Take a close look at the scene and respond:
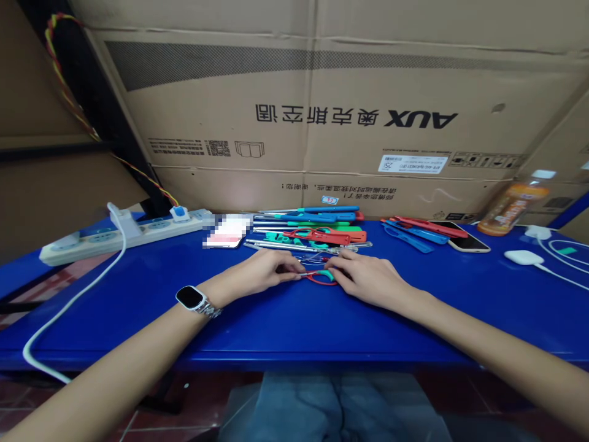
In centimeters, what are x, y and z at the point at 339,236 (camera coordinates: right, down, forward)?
(10.3, 4.7, 43.6)

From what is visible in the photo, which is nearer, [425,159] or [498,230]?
[425,159]

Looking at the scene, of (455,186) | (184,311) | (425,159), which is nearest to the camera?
(184,311)

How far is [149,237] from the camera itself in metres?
0.422

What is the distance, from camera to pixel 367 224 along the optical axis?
1.742 ft

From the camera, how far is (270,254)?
0.289m

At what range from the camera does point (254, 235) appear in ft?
1.488

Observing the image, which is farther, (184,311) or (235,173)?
(235,173)

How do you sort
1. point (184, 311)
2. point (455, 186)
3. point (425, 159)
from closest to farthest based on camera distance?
point (184, 311) < point (425, 159) < point (455, 186)

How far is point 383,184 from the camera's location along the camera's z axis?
469mm

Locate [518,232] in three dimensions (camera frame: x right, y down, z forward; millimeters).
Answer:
(637, 43, 522)

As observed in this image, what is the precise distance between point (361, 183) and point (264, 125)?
0.886 ft

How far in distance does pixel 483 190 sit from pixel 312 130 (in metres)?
0.461

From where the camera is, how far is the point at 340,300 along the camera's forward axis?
0.940 feet

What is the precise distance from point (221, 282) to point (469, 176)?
58.5cm

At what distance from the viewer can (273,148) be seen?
422 mm

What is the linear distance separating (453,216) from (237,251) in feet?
1.935

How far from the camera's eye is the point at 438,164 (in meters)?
0.420

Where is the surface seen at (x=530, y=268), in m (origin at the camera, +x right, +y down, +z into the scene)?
(0.495, 0.132, 0.384)

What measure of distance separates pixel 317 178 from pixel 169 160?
0.338 m

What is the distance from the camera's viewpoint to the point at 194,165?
466 millimetres

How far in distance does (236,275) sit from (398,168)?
1.437 feet
